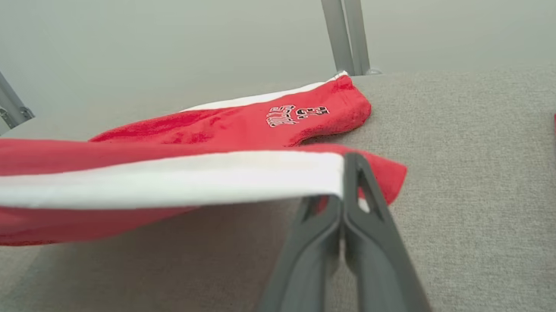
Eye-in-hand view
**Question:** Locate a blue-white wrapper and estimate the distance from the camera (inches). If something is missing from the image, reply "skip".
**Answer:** skip

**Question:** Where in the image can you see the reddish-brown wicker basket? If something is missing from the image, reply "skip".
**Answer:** skip

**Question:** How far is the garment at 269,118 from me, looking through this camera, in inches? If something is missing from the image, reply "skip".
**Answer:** 14.7 in

